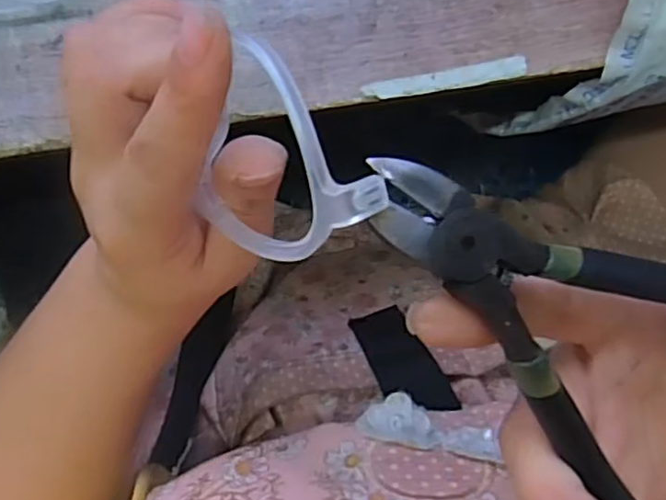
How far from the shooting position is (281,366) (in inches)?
14.37

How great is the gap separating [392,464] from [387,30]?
18.6 cm

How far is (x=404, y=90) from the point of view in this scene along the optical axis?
296mm

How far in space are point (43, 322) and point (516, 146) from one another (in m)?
0.785

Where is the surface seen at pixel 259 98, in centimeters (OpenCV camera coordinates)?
(-3.4, -7.4, 30.1)

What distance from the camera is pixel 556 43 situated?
0.290 m

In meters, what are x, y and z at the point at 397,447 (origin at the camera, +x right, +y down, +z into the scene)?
(0.025, 0.071, 0.259)

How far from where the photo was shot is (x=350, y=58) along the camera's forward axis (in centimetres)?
29.7

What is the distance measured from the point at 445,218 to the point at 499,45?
7.61 inches

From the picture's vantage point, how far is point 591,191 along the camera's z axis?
0.510m

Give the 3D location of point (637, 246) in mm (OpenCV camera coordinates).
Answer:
(229, -6, 480)

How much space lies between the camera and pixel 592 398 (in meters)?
0.174

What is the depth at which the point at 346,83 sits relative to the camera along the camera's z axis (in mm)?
298

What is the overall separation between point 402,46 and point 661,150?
0.976 feet

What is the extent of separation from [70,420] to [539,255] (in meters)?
0.205

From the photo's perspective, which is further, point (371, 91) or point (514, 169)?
point (514, 169)

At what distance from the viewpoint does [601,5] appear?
28.8 centimetres

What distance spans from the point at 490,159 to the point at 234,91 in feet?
2.190

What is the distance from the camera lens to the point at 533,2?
0.950ft
